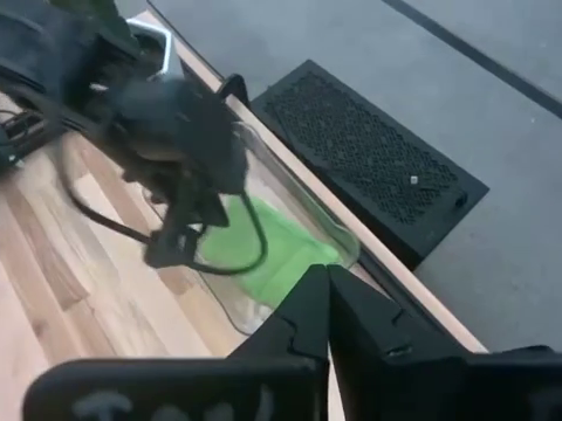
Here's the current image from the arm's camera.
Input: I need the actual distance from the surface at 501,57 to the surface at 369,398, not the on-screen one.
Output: 2.23 metres
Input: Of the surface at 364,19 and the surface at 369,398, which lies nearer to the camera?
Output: the surface at 369,398
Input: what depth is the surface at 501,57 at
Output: 1.85 metres
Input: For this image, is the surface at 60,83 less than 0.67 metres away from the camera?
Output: yes
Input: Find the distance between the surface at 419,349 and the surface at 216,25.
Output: 2.29 metres
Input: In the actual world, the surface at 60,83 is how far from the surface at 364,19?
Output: 2.08 metres
